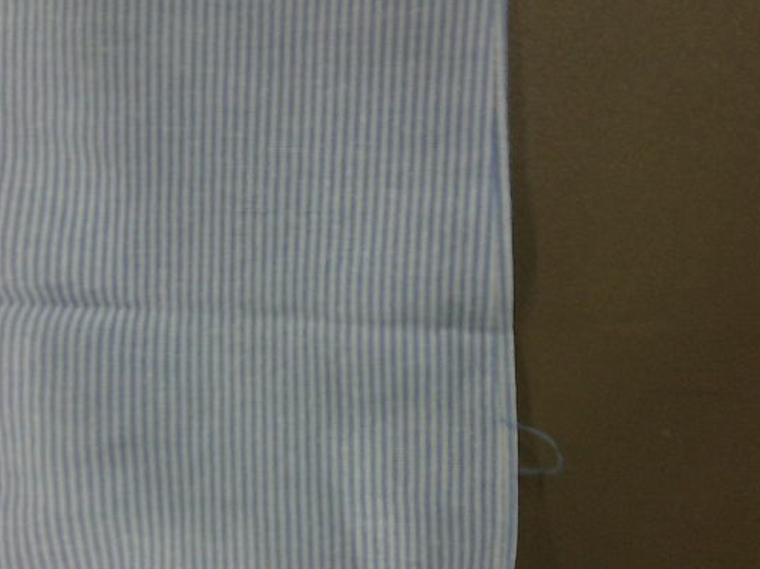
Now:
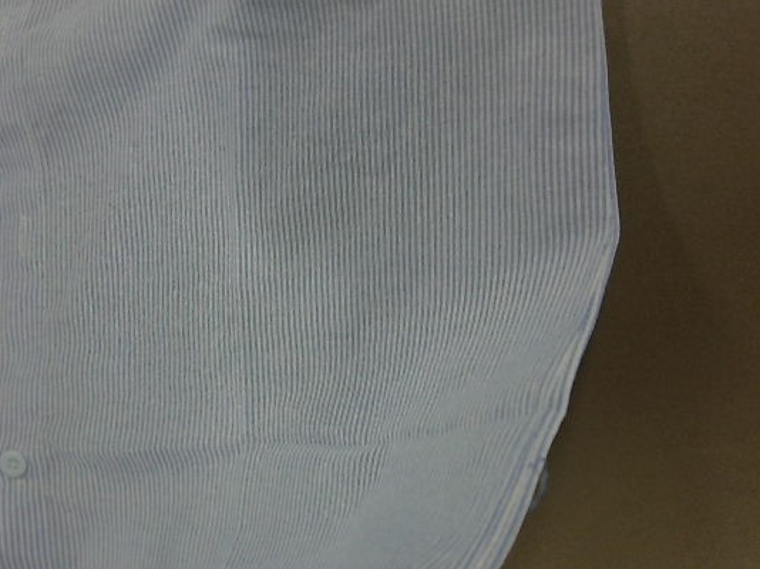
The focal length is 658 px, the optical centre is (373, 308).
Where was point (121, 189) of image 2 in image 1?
out of view
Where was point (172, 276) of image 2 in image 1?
out of view
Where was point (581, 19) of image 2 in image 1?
out of view
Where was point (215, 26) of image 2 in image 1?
out of view
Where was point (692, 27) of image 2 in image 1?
out of view
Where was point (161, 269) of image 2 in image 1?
out of view
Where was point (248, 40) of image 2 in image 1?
out of view
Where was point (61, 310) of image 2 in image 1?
out of view
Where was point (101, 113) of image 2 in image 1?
out of view
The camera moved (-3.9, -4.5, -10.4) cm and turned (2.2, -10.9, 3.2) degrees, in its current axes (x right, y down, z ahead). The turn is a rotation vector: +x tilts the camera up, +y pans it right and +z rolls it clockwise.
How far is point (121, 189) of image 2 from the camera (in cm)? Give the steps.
Match in image 1: out of view, so can't triangulate
Depth by eye ~ 29.8 cm
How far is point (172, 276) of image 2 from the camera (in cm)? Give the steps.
Match in image 1: out of view, so can't triangulate
Depth by eye ~ 29.0 cm
